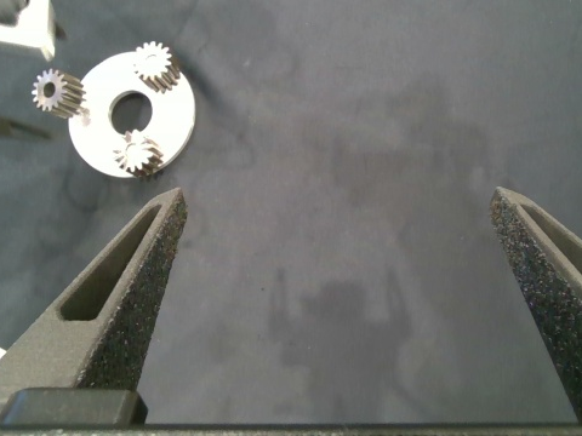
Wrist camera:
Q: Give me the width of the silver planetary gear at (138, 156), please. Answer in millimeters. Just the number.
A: 43
